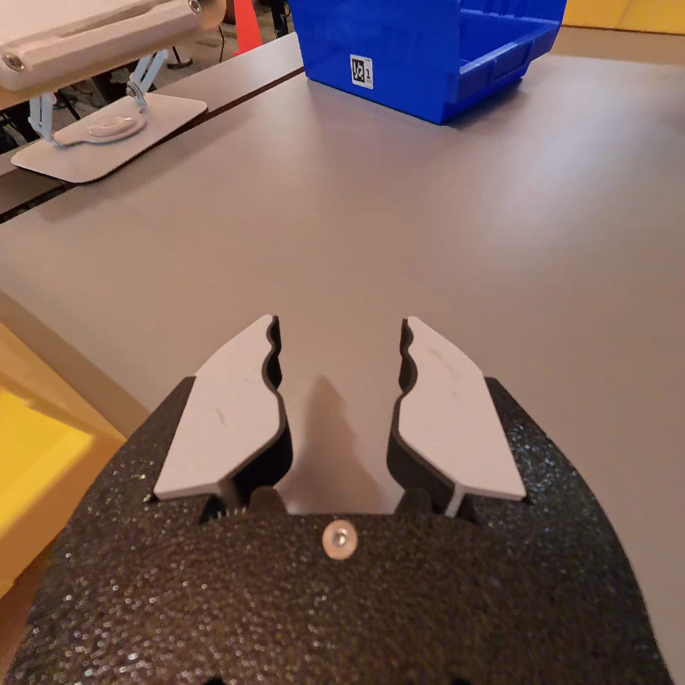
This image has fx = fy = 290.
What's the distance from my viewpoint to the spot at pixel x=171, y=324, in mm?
218 mm.
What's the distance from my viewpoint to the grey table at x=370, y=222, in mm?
265 mm.
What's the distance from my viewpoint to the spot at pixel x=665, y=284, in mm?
205 mm.
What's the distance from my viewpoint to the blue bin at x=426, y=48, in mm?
303 mm.
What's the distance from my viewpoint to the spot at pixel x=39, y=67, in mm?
241 mm.
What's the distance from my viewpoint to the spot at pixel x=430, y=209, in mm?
268 mm.
